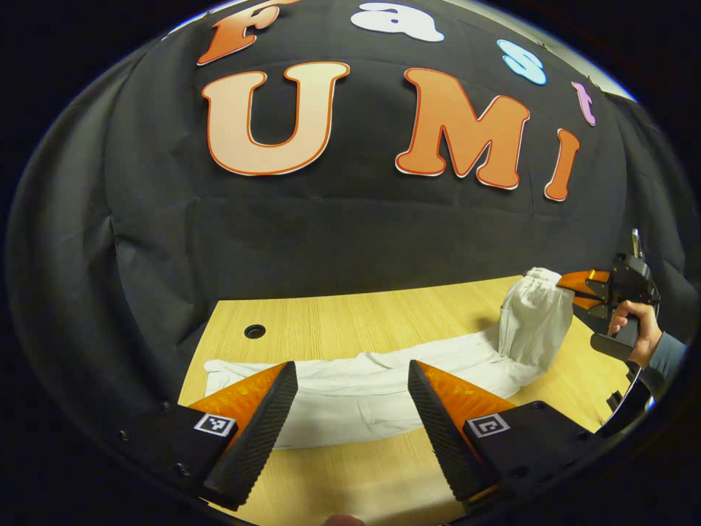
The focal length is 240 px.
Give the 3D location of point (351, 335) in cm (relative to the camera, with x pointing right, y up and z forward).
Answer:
(0.2, -20.8, 56.4)

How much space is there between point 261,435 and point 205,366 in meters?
0.47

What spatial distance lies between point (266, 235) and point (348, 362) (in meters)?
0.39

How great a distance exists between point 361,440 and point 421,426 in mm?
111

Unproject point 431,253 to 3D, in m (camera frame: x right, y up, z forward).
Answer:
(0.232, 0.032, 0.636)

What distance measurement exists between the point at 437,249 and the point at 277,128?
53.7cm

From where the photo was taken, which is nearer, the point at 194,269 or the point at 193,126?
the point at 193,126

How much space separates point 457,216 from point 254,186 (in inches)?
20.21

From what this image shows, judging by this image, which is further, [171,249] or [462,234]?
[462,234]

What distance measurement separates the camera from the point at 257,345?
0.51 meters

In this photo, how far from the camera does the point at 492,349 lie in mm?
470

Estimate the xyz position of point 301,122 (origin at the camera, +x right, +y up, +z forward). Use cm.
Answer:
(-10.1, 32.5, 38.7)

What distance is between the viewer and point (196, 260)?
1.836 feet

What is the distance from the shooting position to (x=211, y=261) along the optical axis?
0.58 m

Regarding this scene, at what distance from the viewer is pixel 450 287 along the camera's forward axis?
2.460 feet

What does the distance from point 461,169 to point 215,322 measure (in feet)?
2.62

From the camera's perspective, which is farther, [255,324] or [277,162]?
[255,324]

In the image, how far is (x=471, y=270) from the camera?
0.70 m

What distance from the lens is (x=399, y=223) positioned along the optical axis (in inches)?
22.19

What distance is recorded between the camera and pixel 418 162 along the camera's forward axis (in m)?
0.46

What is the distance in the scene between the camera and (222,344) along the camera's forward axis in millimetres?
497

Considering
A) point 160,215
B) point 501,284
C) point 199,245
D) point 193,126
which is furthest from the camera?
point 501,284

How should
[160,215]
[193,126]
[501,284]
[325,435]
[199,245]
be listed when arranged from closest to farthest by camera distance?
1. [325,435]
2. [193,126]
3. [160,215]
4. [199,245]
5. [501,284]
